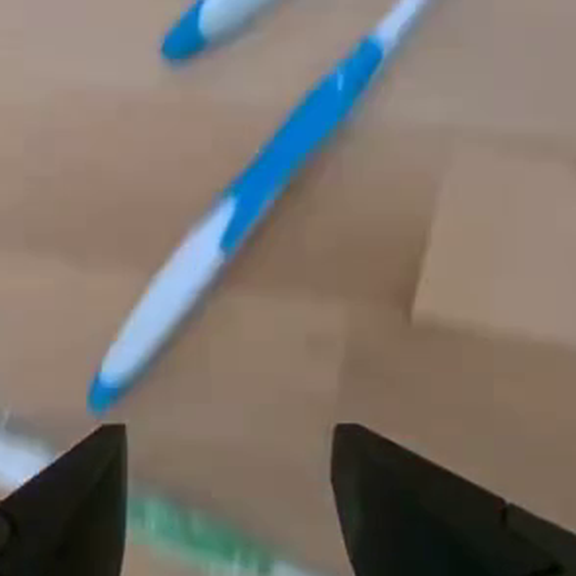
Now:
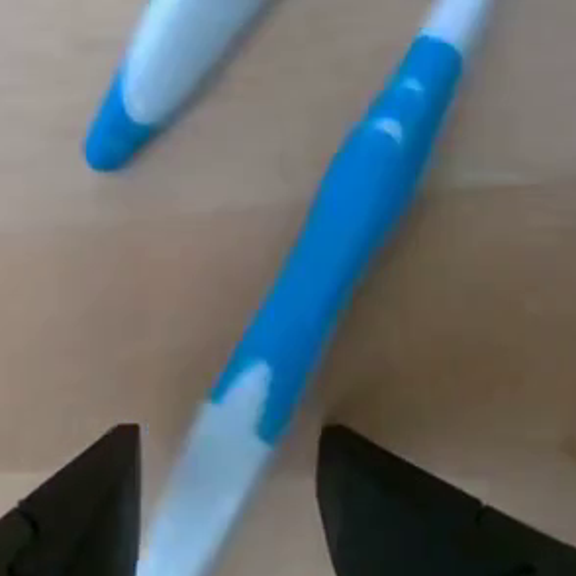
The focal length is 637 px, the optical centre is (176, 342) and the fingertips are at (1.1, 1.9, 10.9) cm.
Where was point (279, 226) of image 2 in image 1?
[269, 122]
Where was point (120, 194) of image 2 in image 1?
[175, 82]
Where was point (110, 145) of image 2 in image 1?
[181, 43]
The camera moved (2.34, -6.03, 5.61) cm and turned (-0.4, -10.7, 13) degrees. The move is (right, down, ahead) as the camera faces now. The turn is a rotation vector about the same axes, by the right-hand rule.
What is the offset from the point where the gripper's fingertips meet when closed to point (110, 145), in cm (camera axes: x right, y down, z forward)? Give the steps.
Same point in image 1: (181, 43)
Lens distortion: small
With the camera's turn undone = (181, 43) rotated by (0.4, 10.7, -13) degrees = (231, 28)
Parallax in x = 231 - 110 = 121 px
Pixels from centre = 231 - 176 = 55 px
Depth = (focal length * move right - pixels from centre * move ahead) / parallax = (637 * 2.34 - 55 * 5.61) / 121 = (1490.58 - 308.55) / 121 = 1182.03 / 121 = 9.8 cm
Right of the camera = (x - centre x) * depth / focal length = (110 - 176) * 9.8 / 637 = -1.0 cm
Down from the camera = (y - centre y) * depth / focal length = (145 - 342) * 9.8 / 637 = -3.0 cm
From the fingertips = (right, down, depth) - fingertips = (-1.0, -3.0, 9.8) - (1.1, 1.9, 10.9) = (-2.1, -4.9, -1.1) cm
Is that point where the fingertips would close? no
